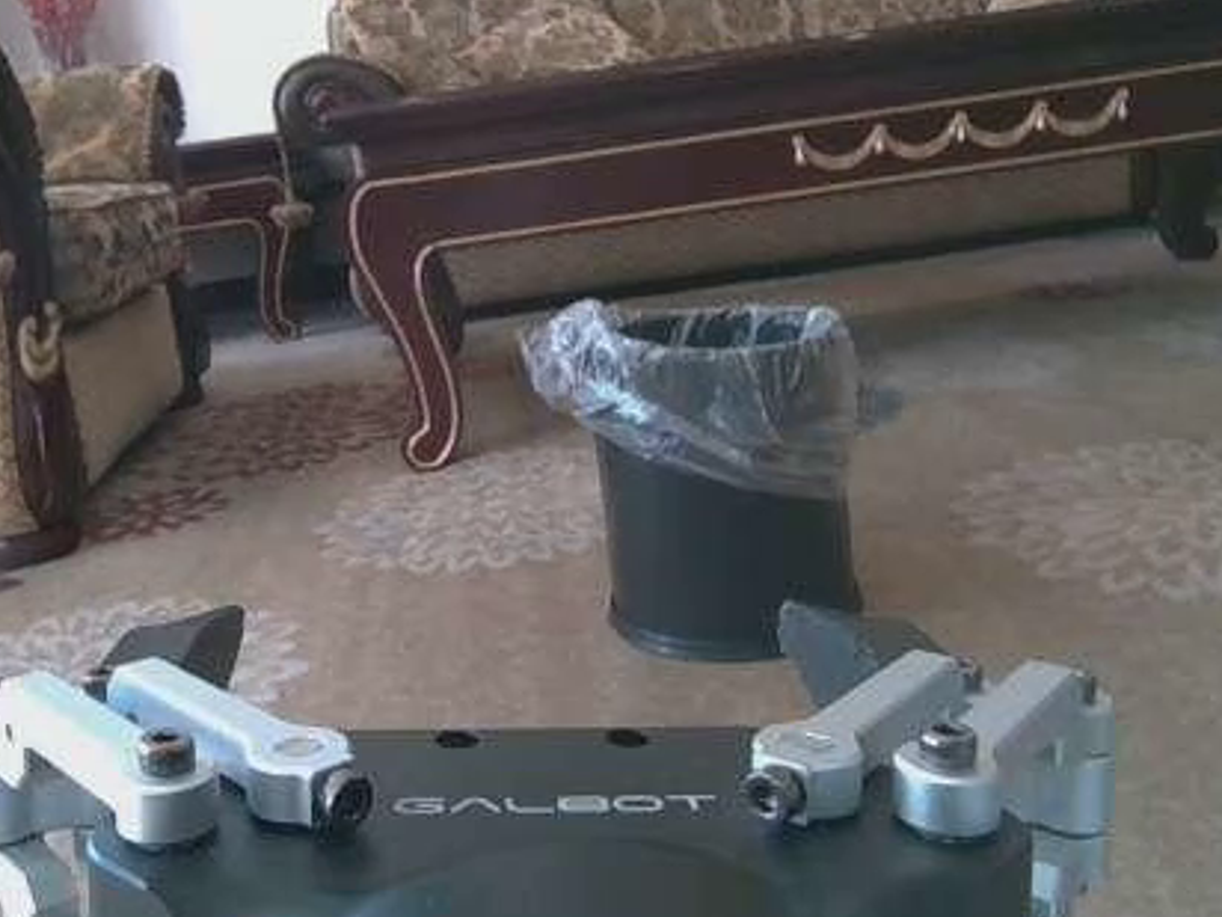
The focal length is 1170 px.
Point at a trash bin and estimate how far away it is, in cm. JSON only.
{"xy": [719, 411], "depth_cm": 93.7}
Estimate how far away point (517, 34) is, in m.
3.12
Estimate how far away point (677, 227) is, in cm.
268.6
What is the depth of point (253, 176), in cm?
281.2
